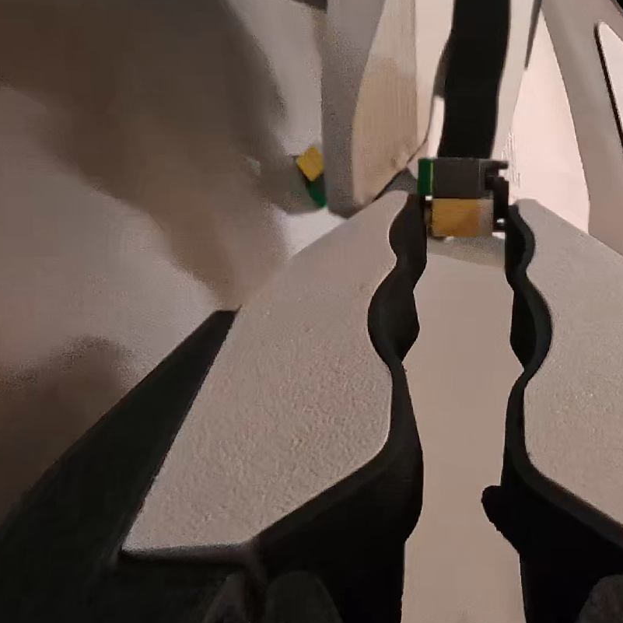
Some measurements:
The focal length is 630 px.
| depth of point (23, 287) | 143 mm. |
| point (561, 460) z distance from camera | 69 mm. |
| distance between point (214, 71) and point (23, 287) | 84 mm. |
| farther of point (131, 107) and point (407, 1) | Point (131, 107). |
